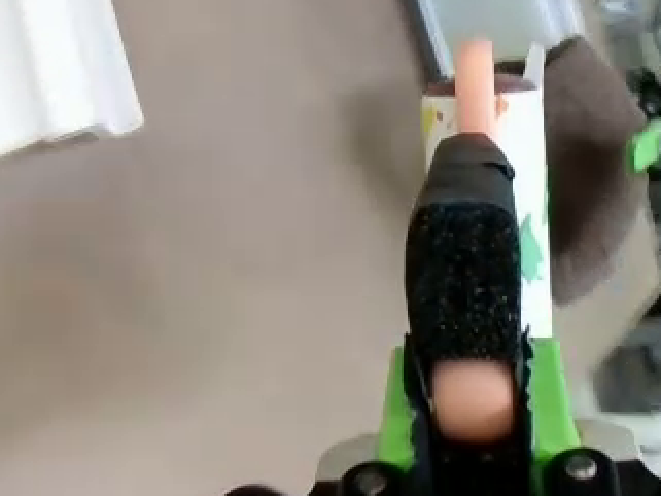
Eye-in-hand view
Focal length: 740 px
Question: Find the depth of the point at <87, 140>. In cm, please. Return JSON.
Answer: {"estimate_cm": 39.4}

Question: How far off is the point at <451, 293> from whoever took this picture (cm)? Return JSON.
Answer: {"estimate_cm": 11.9}

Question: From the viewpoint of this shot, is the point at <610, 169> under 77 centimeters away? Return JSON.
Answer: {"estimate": true}

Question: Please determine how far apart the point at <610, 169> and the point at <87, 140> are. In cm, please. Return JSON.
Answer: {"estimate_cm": 31.4}

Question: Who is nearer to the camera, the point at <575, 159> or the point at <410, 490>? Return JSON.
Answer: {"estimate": "point at <410, 490>"}

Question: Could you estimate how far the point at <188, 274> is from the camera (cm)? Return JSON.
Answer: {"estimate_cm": 43.5}

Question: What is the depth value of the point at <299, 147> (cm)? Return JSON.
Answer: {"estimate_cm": 51.0}

